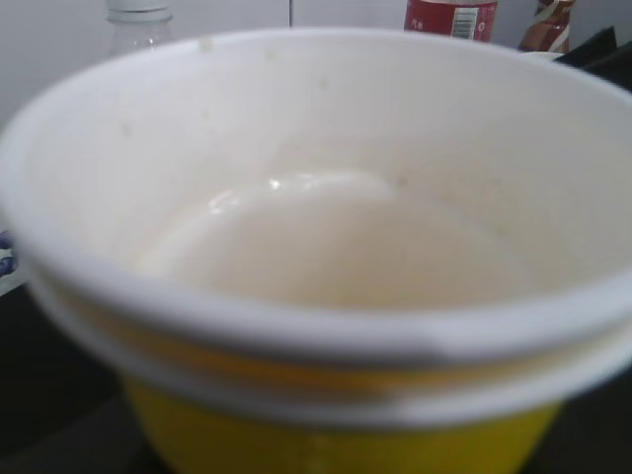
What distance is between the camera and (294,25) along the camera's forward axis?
1.770 feet

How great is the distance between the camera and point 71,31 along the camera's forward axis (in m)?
0.368

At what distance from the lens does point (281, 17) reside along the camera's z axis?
0.521 m

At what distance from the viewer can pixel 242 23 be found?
48.3cm
